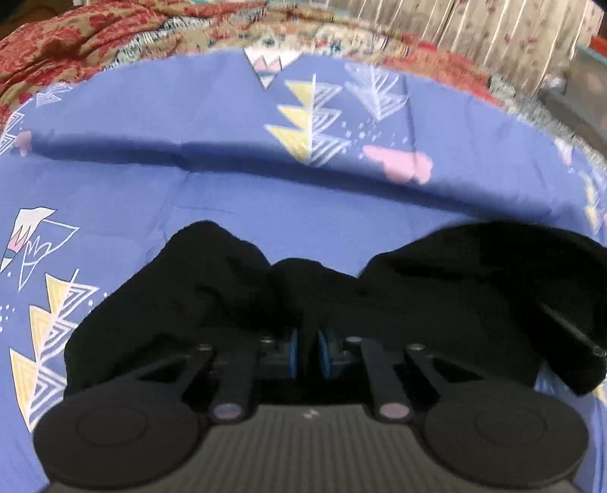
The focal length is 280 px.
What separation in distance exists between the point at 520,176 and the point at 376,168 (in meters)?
0.240

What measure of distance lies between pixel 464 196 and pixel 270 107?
0.258 m

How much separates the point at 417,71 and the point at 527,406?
1.530ft

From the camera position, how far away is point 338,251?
25.5cm

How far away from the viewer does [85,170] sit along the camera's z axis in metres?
0.262

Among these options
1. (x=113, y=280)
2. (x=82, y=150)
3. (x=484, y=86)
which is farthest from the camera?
(x=484, y=86)

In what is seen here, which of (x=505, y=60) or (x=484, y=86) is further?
(x=505, y=60)

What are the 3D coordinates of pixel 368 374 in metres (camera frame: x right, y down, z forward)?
(0.016, 0.034, 0.075)

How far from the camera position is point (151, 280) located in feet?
0.505

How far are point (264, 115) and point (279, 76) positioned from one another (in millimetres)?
70

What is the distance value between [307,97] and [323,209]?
0.144 m

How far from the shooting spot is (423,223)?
0.303 meters

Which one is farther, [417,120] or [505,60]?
[505,60]

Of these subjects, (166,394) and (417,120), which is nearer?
(166,394)

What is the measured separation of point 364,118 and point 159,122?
0.243m

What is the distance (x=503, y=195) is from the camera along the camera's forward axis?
12.22 inches

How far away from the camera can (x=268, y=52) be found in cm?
30.8

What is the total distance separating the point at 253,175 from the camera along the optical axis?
0.298 meters

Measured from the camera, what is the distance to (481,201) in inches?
12.36

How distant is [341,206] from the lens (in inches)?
11.51

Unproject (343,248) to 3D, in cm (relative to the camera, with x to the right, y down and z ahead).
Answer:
(2.9, -0.8, 25.8)

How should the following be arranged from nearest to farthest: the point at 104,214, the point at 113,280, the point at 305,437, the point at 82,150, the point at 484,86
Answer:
the point at 305,437, the point at 113,280, the point at 104,214, the point at 82,150, the point at 484,86

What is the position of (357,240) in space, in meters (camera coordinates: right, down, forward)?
(0.044, -0.016, 0.268)
